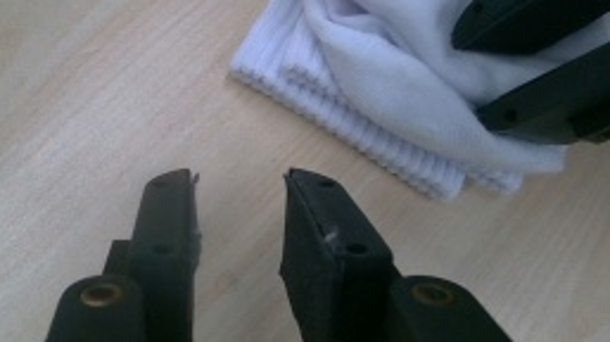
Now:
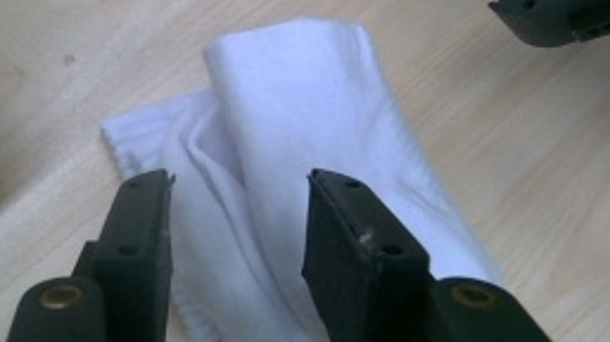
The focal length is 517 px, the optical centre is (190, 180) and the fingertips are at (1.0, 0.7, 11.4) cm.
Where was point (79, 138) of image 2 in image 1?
out of view
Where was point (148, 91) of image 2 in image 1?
[45, 138]
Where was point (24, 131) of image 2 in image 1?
out of view
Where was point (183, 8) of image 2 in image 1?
[84, 35]
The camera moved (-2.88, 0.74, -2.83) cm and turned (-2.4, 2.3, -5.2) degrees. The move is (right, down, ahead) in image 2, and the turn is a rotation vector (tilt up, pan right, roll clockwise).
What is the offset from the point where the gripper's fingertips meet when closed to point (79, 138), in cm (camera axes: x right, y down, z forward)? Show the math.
Match in image 1: out of view, so can't triangulate
Depth ≈ 15.6 cm
Right of the camera = (x - centre x) × depth / focal length = (79 - 190) × 15.6 / 517 = -3.3 cm
Down from the camera = (y - centre y) × depth / focal length = (138 - 180) × 15.6 / 517 = -1.3 cm
Offset = (right, down, depth) - fingertips = (-3.3, -1.3, 15.6) - (1.0, 0.7, 11.4) = (-4.3, -2.0, 4.2) cm
Would closing now pinch that exact spot? no
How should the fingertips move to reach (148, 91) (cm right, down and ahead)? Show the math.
Match in image 1: (45, 138)
Lens distortion: small
Without the rotation = (45, 138) rotated by (2.4, -2.3, 5.2) degrees = (27, 101)
Disparity in x = 27 - 148 = -121 px
Pixels from centre = 27 - 190 = -163 px
Depth = (focal length × move right - pixels from centre × move ahead) / disparity = (517 × (-2.88) - (-163) × (-2.83)) / (-121) = (-1488.96 - 461.29) / (-121) = -1950.25 / (-121) = 16.1 cm
Right of the camera = (x - centre x) × depth / focal length = (148 - 190) × 16.1 / 517 = -1.3 cm
Down from the camera = (y - centre y) × depth / focal length = (91 - 180) × 16.1 / 517 = -2.8 cm
Offset = (right, down, depth) - fingertips = (-1.3, -2.8, 16.1) - (1.0, 0.7, 11.4) = (-2.3, -3.5, 4.7) cm
Would closing now pinch that exact spot? no
